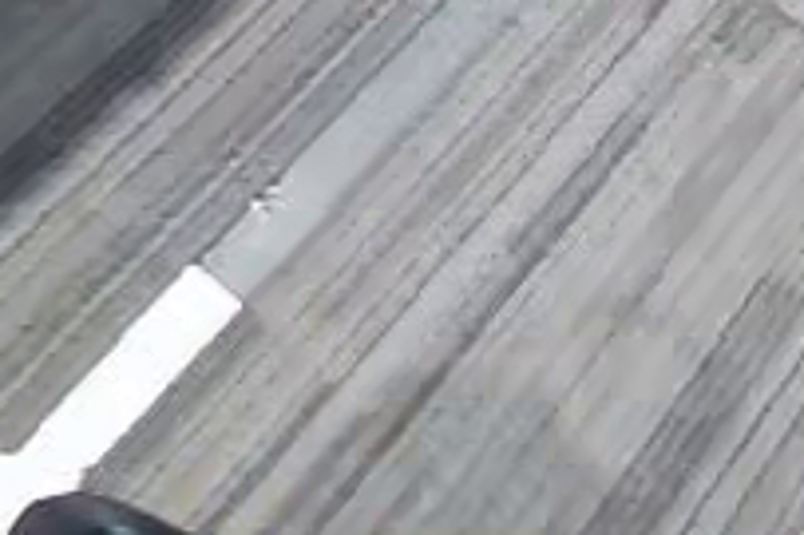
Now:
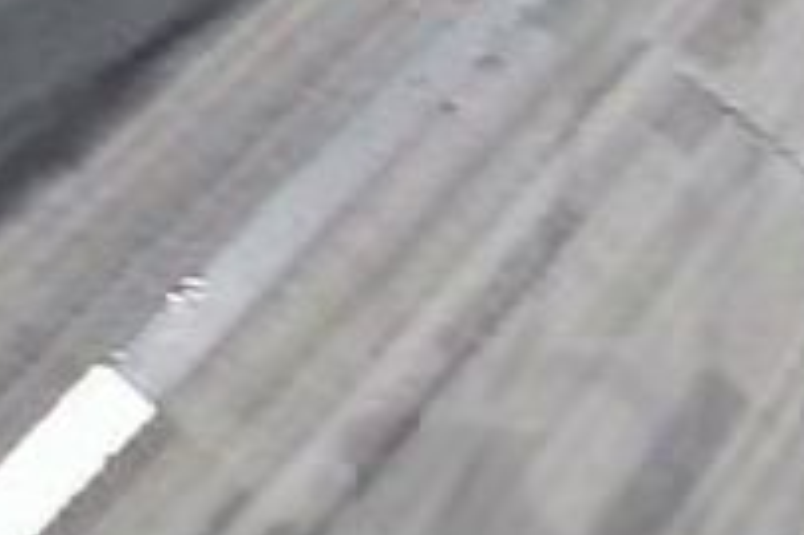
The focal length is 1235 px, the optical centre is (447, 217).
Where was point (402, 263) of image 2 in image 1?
[473, 173]
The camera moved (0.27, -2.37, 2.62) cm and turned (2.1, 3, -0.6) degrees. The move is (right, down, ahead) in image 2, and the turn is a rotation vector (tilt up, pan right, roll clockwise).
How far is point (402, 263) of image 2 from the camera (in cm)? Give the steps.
Same point in image 1: (473, 173)
Lens distortion: small
Without the rotation = (473, 173) rotated by (-2.1, -3, 0.6) degrees = (409, 218)
Disparity in y = 218 - 263 = -45 px
Pixels from centre = 218 - 217 = 1 px
Depth = (focal length * move down - pixels from centre * move ahead) / disparity = (1235 * (-2.37) - 1 * 2.62) / (-45) = (-2926.95 - 2.62) / (-45) = -2929.57 / (-45) = 65.1 cm
